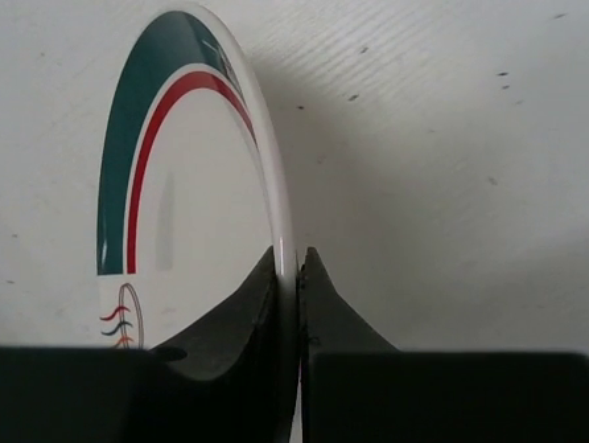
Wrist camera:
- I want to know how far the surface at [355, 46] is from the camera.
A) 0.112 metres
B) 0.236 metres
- B
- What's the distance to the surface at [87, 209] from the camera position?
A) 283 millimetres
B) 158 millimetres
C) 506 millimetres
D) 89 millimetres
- A
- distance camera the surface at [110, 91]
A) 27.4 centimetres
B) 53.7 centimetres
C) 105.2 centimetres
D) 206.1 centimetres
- A
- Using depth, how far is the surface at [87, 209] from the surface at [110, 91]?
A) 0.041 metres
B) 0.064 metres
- B
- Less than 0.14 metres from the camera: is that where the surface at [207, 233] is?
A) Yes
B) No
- B
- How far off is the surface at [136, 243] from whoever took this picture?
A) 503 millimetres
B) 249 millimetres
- B
